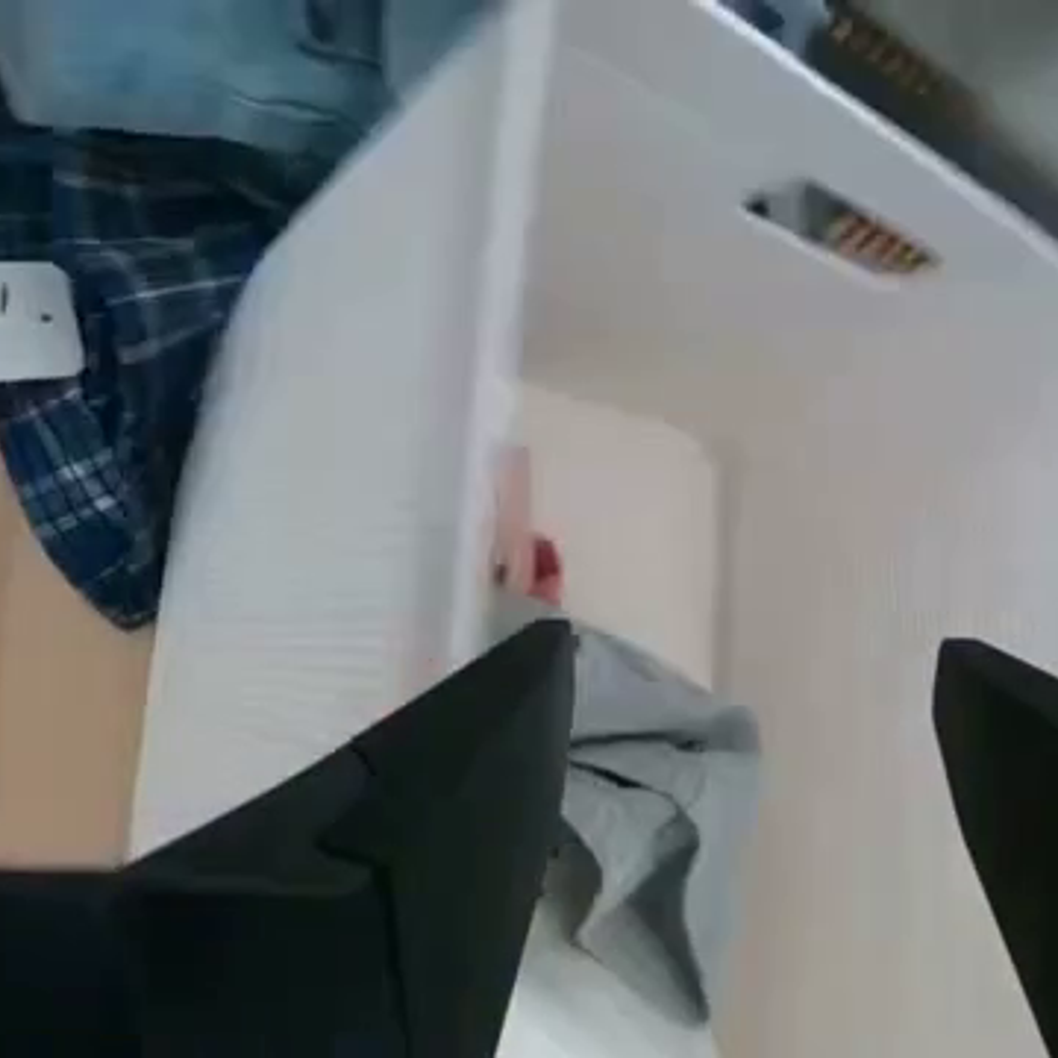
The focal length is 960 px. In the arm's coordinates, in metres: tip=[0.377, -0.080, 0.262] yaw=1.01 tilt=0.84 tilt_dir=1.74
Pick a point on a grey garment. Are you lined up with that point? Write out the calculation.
Grey garment: pixel (642, 794)
Going straight down, the gripper lands at: (172, 688)
Gap right in the picture ≈ 0.164 m
Gap up in the picture ≈ -0.041 m
Picture right, in the arm's axes = (cos(yaw), sin(yaw)) = (cos(1.01), sin(1.01)) = (0.532, 0.847)
Picture up, in the arm's axes = (-sin(yaw), cos(yaw)) = (-0.847, 0.532)
Move = gap right × picture right + gap up × picture up = 0.164 × (0.532, 0.847) + (-0.041) × (-0.847, 0.532) = (0.122, 0.117) m
Target = tip + move = (0.377, -0.080) + (0.122, 0.117) = (0.499, 0.037) m
Length of the move = √(0.122² + 0.117²) = 0.169 m
Lined up (within 0.02 m)? 0.169 ≥ 0.02, so no
